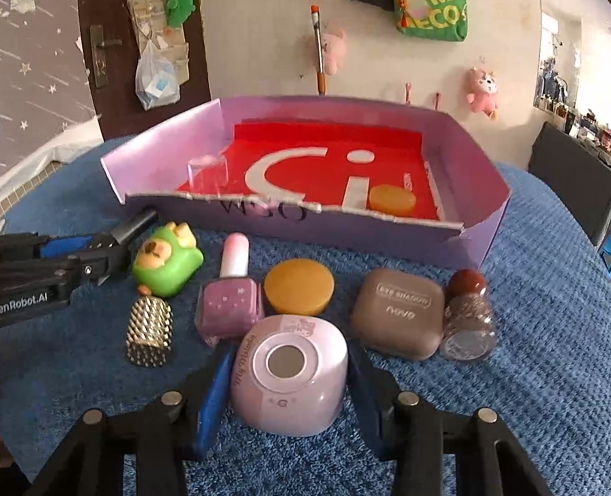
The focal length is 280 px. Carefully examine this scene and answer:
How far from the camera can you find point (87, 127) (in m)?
0.625

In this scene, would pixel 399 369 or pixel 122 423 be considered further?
pixel 399 369

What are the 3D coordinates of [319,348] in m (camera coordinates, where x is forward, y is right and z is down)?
(0.100, 0.005, 0.038)

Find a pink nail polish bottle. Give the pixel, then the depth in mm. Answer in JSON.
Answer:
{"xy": [228, 305], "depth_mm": 134}

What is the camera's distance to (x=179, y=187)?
0.909ft

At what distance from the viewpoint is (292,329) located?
107mm

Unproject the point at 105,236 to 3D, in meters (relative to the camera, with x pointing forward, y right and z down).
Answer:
(0.160, -0.140, -0.011)

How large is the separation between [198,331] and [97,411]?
0.075 meters

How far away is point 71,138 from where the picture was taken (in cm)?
57.1

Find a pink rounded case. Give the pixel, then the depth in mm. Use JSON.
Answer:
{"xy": [290, 375], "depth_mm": 93}

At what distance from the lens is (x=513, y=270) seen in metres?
0.175

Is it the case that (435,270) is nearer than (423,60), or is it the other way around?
(435,270)

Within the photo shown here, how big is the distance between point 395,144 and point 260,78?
125.0 centimetres

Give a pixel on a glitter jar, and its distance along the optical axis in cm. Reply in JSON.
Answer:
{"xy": [469, 319], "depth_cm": 11.7}

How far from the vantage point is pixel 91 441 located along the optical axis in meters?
0.043

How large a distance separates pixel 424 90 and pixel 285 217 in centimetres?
131.7

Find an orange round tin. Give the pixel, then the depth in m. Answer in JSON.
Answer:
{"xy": [299, 287], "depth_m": 0.146}

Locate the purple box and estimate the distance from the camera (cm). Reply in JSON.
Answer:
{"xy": [477, 159], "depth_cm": 19.0}

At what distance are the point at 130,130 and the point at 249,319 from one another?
1115mm

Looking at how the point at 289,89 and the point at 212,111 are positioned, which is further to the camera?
the point at 289,89

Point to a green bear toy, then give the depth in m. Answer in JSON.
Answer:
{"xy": [166, 262], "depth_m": 0.147}

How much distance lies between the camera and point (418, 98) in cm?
113.0

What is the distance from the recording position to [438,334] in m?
0.121
